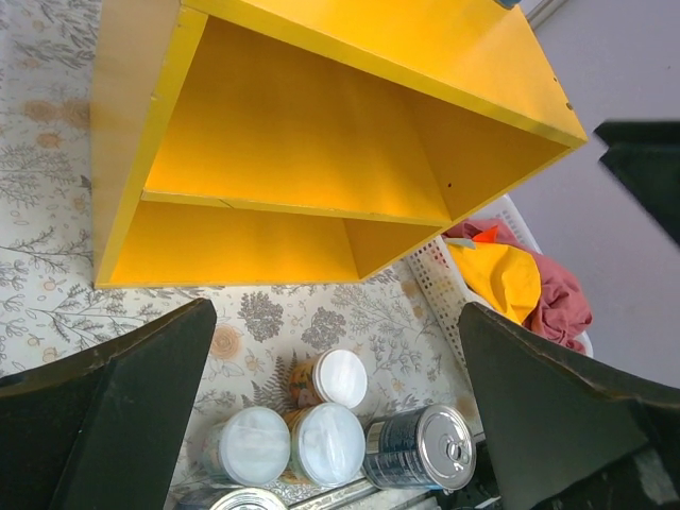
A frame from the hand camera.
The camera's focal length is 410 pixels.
Prompt: depth of pixel (551, 170)
[cm] Reply in plain English.
Response: In camera coordinates, pixel (551, 170) has a depth of 83.0 cm.

Prompt: Which of pixel (378, 235) and pixel (220, 389) is at the greater distance from the camera? Reply in plain English.
Response: Of the pair pixel (378, 235) and pixel (220, 389), the one farther out is pixel (378, 235).

Prompt: I'm wondering how far pixel (551, 170) is from pixel (362, 170). [cm] Reply in plain English.
Response: Pixel (362, 170) and pixel (551, 170) are 58.6 cm apart.

